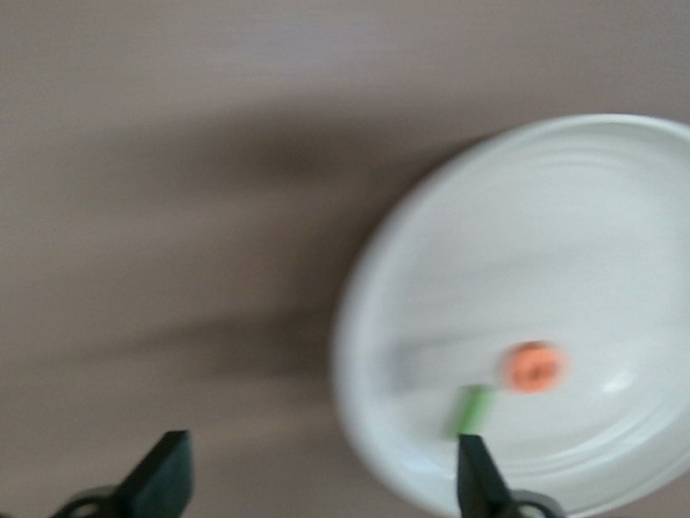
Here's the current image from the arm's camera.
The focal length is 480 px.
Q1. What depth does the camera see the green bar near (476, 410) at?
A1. 235 millimetres

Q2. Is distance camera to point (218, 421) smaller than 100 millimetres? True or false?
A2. False

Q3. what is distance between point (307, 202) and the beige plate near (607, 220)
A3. 131 millimetres

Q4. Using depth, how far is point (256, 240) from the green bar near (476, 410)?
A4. 135 millimetres

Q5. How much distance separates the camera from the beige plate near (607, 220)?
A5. 209 millimetres

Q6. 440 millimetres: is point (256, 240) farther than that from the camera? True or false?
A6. False

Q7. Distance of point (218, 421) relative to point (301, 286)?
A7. 82 millimetres

